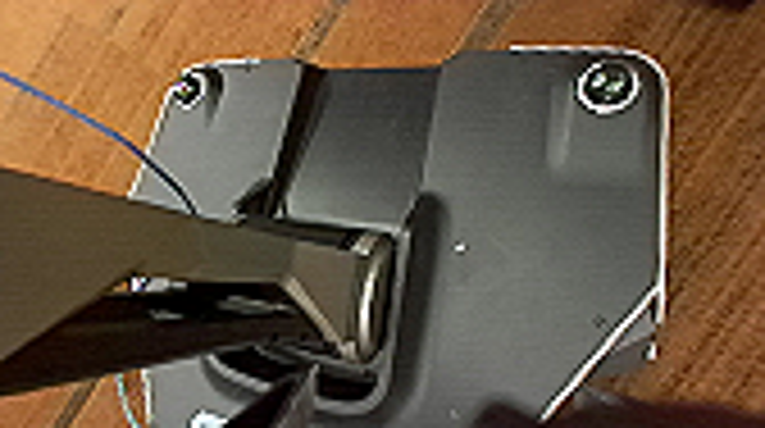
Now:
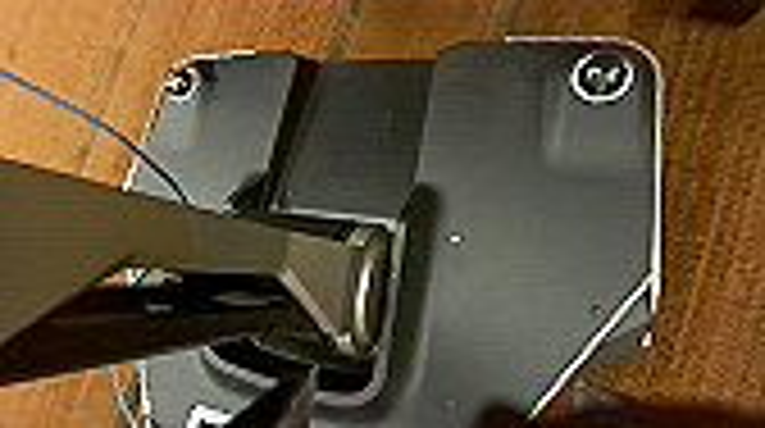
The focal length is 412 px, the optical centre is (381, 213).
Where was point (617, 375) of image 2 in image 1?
hidden
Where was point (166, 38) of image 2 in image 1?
out of view
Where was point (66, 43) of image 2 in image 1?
out of view
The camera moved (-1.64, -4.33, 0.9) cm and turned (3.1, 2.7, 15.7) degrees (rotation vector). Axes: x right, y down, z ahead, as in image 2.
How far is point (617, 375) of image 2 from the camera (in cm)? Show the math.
Match in image 1: hidden, so can't triangulate
Depth ≈ 62.5 cm
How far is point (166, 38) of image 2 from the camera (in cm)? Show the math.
Match in image 1: out of view, so can't triangulate
Depth ≈ 102.6 cm
